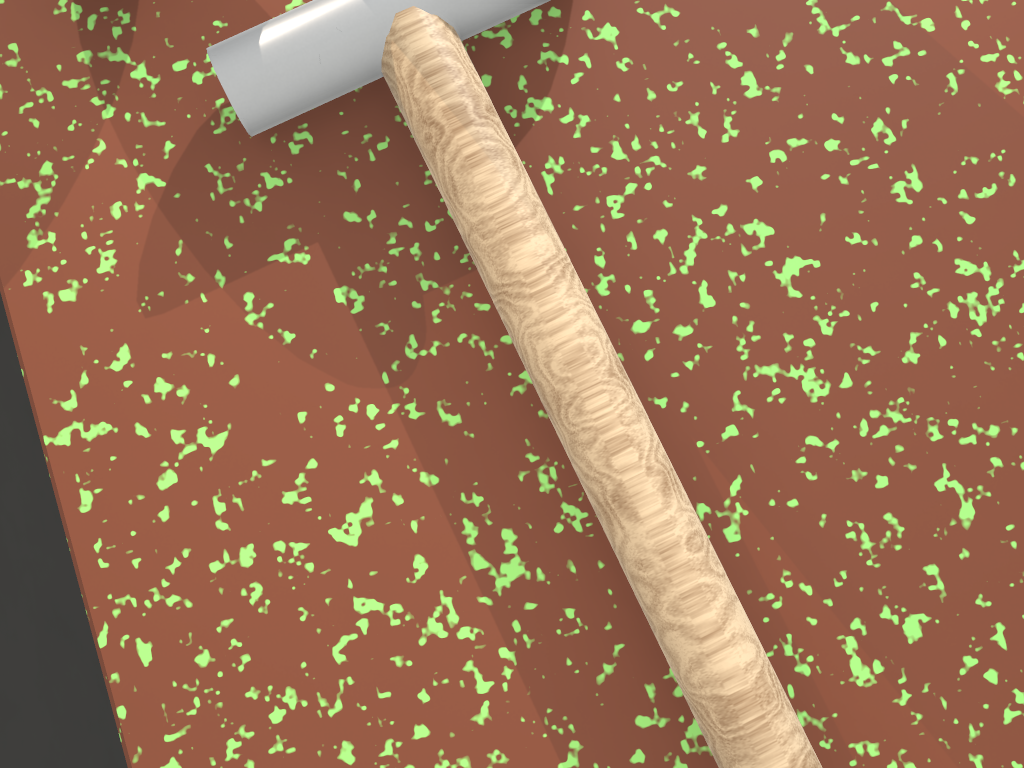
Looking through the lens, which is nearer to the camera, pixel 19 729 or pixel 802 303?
pixel 802 303

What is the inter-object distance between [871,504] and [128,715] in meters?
0.220

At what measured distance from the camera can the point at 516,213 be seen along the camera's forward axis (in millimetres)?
280

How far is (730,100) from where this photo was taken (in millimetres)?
310

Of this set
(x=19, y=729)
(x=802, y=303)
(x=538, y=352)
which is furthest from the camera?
(x=19, y=729)

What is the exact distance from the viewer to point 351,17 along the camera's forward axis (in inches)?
11.27

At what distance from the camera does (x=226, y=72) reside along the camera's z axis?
0.284 m

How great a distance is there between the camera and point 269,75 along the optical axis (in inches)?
11.25

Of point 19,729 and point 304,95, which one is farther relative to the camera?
point 19,729

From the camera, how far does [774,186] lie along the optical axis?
0.307m

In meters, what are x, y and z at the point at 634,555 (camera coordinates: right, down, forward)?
(0.032, 0.045, 0.272)

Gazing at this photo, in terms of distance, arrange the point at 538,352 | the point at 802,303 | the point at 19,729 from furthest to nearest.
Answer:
the point at 19,729 → the point at 802,303 → the point at 538,352

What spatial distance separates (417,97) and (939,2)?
0.164 m

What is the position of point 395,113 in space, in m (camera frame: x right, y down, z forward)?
(-0.035, -0.082, 0.310)

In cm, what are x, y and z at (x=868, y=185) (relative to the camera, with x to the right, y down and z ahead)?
(10.7, -5.9, 30.7)

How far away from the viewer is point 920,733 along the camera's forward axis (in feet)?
0.943

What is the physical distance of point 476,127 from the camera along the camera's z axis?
0.284m

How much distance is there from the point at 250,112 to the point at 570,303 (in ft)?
0.347

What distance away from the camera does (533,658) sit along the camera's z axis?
0.290 metres

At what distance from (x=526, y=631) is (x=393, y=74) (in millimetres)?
163

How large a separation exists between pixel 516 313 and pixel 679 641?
0.319ft

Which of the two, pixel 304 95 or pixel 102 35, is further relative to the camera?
pixel 102 35

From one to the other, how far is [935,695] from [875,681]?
1.7 cm
